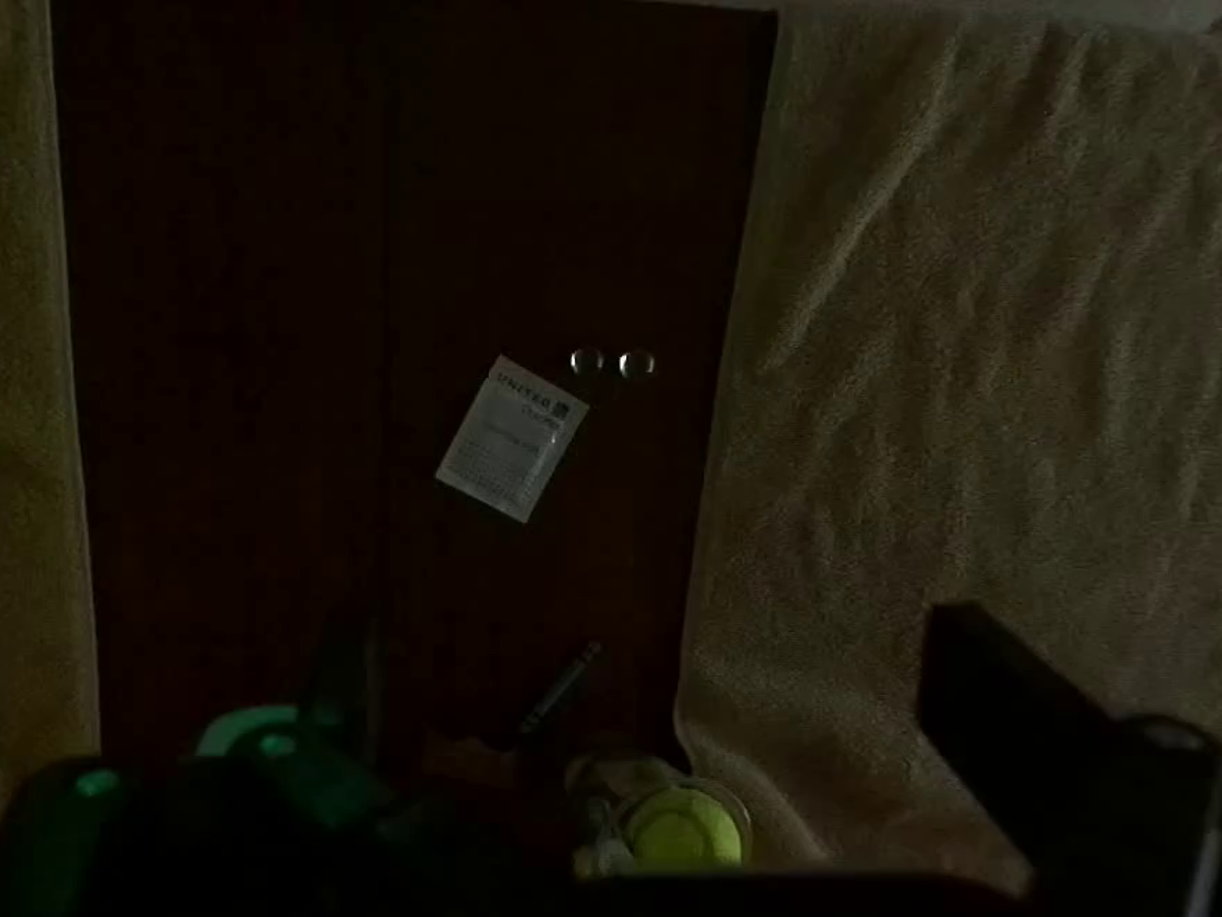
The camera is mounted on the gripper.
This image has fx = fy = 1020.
- the dark marker at pixel (x=560, y=688)–the white packet at pixel (x=513, y=438) distance: 6.4 inches
- width across the white packet: 2.5 inches
- the white packet z-depth: 23.4 inches
